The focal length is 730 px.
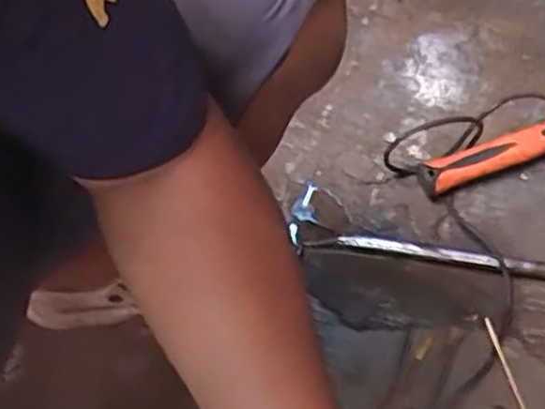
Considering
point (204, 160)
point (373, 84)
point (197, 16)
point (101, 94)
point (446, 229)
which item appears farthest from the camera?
point (373, 84)

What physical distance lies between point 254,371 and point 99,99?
16.0cm

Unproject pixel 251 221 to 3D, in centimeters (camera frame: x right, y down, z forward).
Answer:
(-1.1, 0.9, 37.0)

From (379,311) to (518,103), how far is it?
0.997 ft

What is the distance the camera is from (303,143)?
90.7 centimetres

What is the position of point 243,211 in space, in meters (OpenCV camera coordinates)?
(-0.015, 0.004, 0.369)

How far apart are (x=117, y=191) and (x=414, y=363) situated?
1.568ft

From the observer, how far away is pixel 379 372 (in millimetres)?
764

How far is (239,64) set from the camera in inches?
15.90

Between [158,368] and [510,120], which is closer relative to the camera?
[158,368]

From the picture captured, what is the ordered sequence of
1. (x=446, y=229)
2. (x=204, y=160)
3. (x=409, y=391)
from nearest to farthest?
(x=204, y=160), (x=409, y=391), (x=446, y=229)

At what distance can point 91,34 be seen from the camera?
0.28 meters

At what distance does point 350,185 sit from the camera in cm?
88.0

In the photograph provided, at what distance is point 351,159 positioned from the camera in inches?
35.17

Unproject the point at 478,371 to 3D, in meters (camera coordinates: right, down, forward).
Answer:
(0.213, 0.172, 0.750)

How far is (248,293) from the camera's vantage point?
1.216ft

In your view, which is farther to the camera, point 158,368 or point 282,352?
point 158,368

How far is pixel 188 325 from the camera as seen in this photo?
1.253 ft

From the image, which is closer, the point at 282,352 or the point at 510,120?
the point at 282,352

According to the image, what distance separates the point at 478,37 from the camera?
938 mm

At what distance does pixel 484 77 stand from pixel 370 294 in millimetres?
309

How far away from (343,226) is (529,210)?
8.68 inches

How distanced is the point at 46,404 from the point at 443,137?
0.55m
